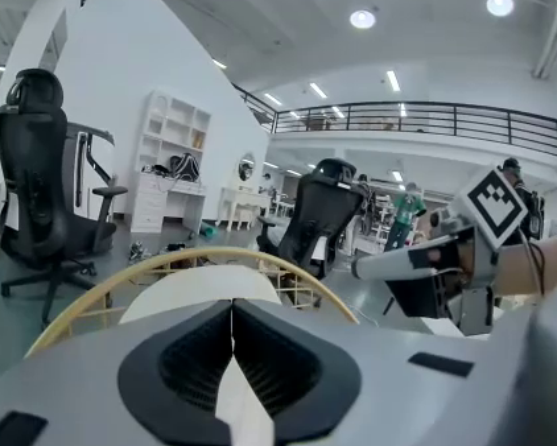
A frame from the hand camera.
Which is the far one, the point at <403, 132> or the point at <190, 107>?

point at <403, 132>

When you look at this photo, can you tell me which of the two, the point at <335, 66> or the point at <320, 239>, is positioned farther away from the camera that took it?

point at <335, 66>

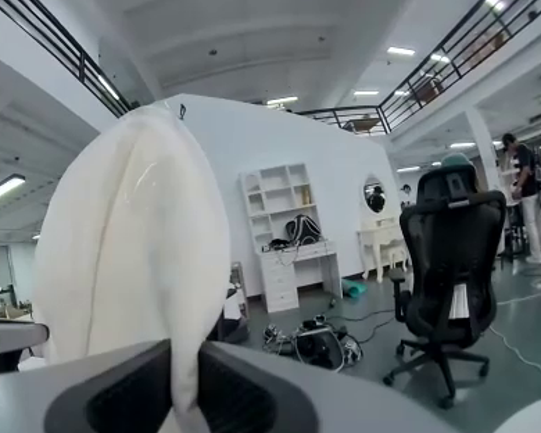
Which is the far one, the point at <225, 58> or the point at <361, 140>?

point at <225, 58>

When you look at this photo, can you tell me which of the two, the point at <36, 143> or the point at <146, 71>, is positioned farther away from the camera that took it?

point at <146, 71>

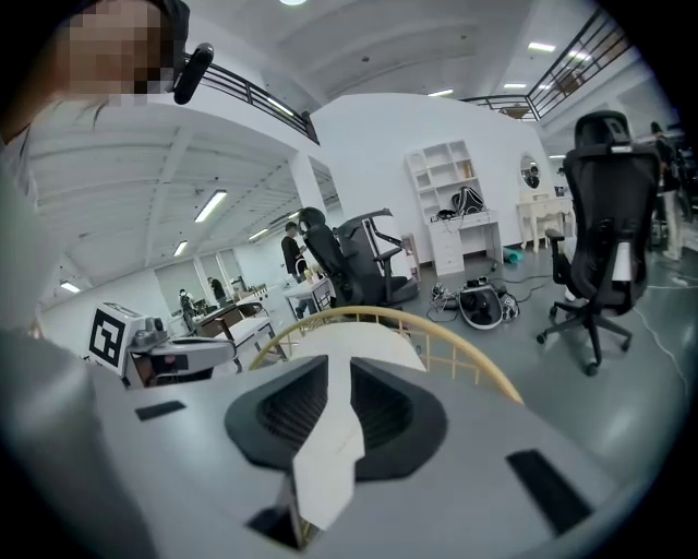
Which is the far one, the point at <356, 280> or the cushion at <354, 344>?

point at <356, 280>

When you look at this photo, can you tell me which of the two, the point at <351, 305> or the point at <420, 200>, is positioned farther away from the camera that took it?

point at <420, 200>

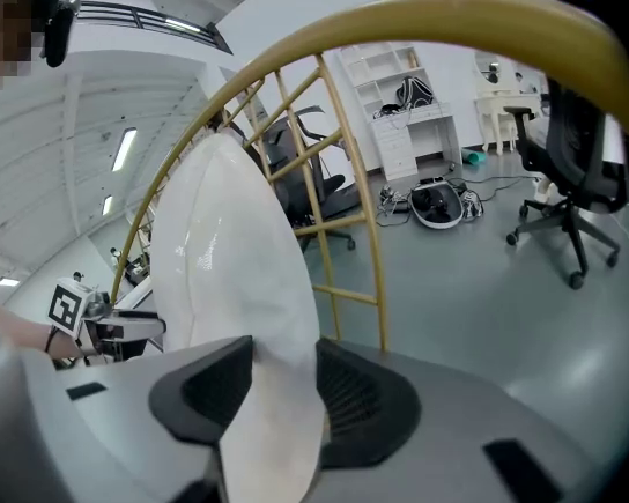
Which is the far one, the point at <385, 112> or the point at <215, 127>?

point at <385, 112>

When you look at this photo, can you tell me which of the two, the point at <421, 176> or the point at <318, 128>, is positioned farther away from the camera that took it?

point at <421, 176>

